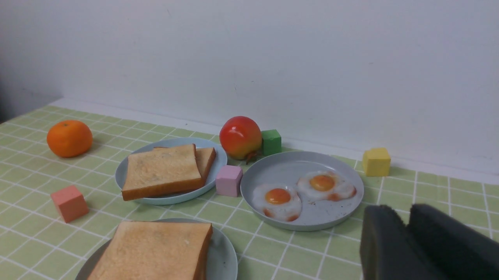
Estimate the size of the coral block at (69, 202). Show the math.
Real size ≈ 4.9 cm
Endpoints: (63, 188), (77, 218)
Apparent size = √((77 − 63)² + (218 − 188)²) = 33 px
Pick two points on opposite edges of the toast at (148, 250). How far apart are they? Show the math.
Real size ≈ 11.6 cm
Endpoints: (105, 250), (207, 250)
Apparent size = 207 − 105 = 102 px
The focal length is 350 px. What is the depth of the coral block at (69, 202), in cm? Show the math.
Depth = focal length × real size ÷ apparent size = 350 × 4.9 ÷ 33 = 52.0 cm
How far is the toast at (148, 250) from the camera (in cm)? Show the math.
Depth = focal length × real size ÷ apparent size = 350 × 11.6 ÷ 102 = 39.8 cm
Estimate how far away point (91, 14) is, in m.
0.763
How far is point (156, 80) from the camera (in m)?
0.777
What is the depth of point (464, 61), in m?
0.514
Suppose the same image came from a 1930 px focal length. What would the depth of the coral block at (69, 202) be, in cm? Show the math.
Depth = focal length × real size ÷ apparent size = 1930 × 4.9 ÷ 33 = 286.6 cm
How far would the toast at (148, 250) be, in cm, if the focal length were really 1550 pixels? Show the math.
Depth = focal length × real size ÷ apparent size = 1550 × 11.6 ÷ 102 = 176.3 cm
